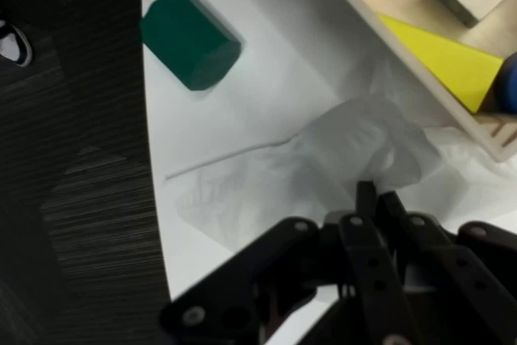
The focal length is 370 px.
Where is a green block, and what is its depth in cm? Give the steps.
Pixel: (188, 38)
Edges: (152, 3), (224, 75)
Size in the image = √((224 − 152)² + (75 − 3)²) = 102 px
True size ≈ 5.2 cm
Depth = focal length × true size / size in the image = 370 × 5.2 / 102 = 18.9 cm
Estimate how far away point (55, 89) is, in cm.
116.4
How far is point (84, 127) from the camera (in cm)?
117.3
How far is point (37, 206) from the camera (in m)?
1.318
